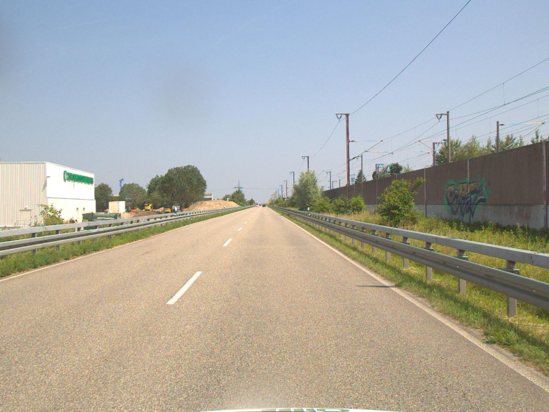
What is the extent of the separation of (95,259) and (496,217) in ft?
57.3

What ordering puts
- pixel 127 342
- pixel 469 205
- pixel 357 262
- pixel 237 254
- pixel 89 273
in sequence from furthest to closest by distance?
pixel 469 205 > pixel 237 254 > pixel 357 262 > pixel 89 273 > pixel 127 342

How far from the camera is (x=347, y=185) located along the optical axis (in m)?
67.6

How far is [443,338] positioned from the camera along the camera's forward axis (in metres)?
6.54

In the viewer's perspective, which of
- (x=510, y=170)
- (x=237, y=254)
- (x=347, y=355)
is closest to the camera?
(x=347, y=355)

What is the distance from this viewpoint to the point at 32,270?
1330cm

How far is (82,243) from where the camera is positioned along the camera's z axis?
64.4 ft

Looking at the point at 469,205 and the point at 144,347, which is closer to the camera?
the point at 144,347

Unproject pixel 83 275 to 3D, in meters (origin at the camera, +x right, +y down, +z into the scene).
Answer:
(-4.16, 1.44, 12.09)

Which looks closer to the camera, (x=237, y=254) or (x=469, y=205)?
(x=237, y=254)

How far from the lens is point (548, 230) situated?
1940cm

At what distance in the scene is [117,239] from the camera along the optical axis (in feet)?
75.3

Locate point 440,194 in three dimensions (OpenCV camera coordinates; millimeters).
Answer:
(9720, -641, 32416)

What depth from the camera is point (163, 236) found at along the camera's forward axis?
27.3 m

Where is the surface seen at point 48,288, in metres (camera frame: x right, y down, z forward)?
(-4.23, 1.46, 10.37)

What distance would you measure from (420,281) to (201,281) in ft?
14.1

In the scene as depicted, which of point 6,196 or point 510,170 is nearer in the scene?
point 510,170

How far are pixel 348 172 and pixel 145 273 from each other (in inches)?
2233

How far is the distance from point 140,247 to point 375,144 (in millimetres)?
51322

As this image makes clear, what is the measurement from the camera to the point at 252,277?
11.6 meters

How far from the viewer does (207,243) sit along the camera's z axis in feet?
71.5

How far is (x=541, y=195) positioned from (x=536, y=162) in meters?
1.26

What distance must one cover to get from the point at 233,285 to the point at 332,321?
3.62 meters
